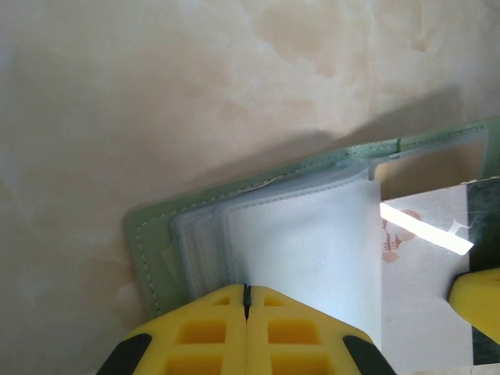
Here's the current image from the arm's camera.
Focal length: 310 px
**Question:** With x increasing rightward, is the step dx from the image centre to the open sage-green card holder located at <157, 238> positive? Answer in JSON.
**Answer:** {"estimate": "no"}

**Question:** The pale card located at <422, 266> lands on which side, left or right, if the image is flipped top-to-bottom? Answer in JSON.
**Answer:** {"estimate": "right"}

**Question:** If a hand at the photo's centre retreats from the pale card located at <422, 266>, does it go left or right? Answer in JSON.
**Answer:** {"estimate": "left"}

